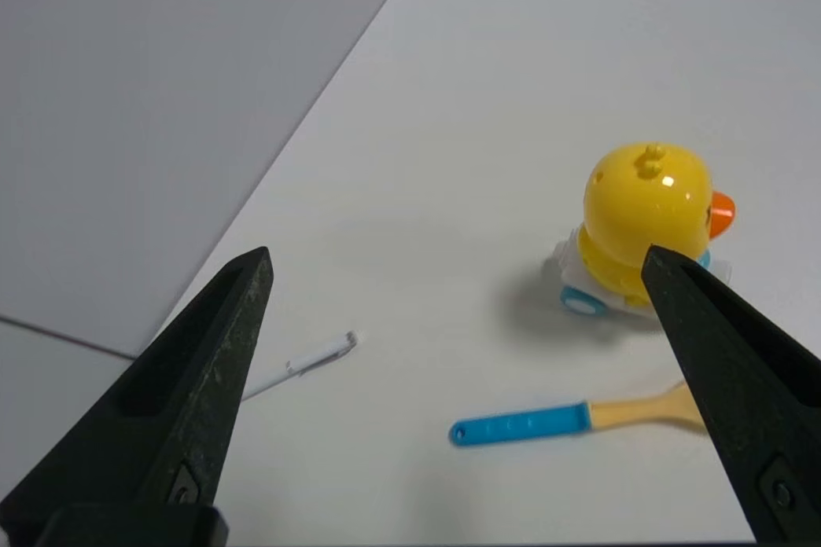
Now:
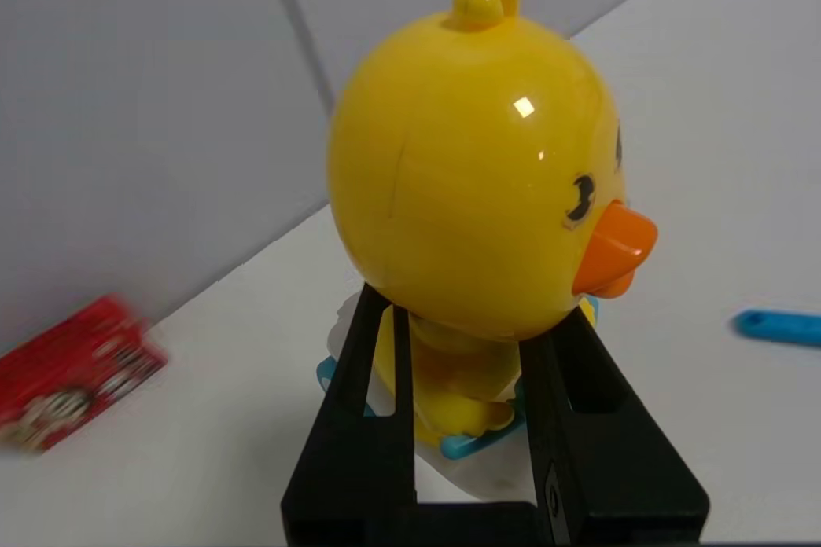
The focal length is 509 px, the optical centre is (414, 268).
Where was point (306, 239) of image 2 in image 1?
hidden
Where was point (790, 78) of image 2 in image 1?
[479, 145]
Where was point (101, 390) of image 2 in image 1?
out of view
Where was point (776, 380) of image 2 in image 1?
[486, 488]
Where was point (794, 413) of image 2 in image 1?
[501, 517]
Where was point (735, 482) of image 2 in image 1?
out of view
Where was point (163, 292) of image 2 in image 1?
out of view
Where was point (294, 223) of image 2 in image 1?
hidden
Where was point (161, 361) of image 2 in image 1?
out of view
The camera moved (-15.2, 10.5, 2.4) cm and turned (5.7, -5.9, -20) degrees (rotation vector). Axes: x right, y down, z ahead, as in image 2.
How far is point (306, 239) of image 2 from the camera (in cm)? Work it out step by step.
Match in image 1: hidden, so can't triangulate
Estimated depth ~ 35.8 cm
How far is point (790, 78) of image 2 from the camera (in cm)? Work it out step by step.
Match in image 1: (479, 145)
Lens distortion: small
With the camera's turn undone = (479, 145) rotated by (-5.7, 5.9, 20) degrees = (561, 233)
Shift in x = 561 - 790 = -229 px
Pixels from centre = 561 - 414 = 147 px
Depth = (focal length * move right - pixels from centre * move ahead) / shift = (509 * (-15.2) - 147 * 2.4) / (-229) = (-7736.8 - 352.8) / (-229) = -8089.6 / (-229) = 35.3 cm
